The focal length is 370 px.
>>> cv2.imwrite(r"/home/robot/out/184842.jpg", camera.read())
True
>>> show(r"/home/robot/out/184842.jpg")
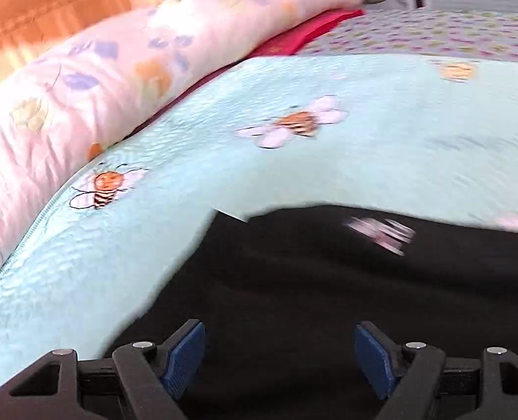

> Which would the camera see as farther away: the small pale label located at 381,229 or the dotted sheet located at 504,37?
The dotted sheet
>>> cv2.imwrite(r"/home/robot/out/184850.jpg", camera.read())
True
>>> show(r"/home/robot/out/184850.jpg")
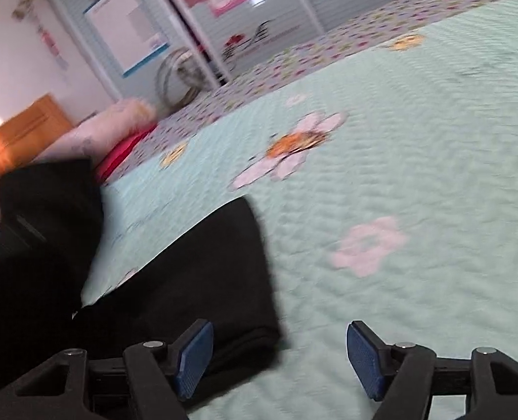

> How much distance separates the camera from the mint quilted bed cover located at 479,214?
About 20.2 centimetres
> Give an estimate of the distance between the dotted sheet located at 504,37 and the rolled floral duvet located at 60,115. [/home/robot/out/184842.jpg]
About 110.3 centimetres
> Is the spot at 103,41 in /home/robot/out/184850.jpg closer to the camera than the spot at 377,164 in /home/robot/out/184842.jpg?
No
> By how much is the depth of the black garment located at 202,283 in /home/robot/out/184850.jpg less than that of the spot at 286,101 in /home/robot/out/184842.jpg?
42.0 centimetres
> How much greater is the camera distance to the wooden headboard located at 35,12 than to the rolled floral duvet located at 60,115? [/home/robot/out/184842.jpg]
About 24.6 centimetres
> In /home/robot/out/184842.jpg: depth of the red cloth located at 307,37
About 109.4 centimetres
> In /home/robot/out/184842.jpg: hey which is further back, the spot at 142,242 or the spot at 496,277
The spot at 142,242
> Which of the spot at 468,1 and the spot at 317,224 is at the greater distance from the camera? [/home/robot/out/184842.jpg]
The spot at 468,1
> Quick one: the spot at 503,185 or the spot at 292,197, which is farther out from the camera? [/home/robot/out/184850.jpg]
The spot at 292,197
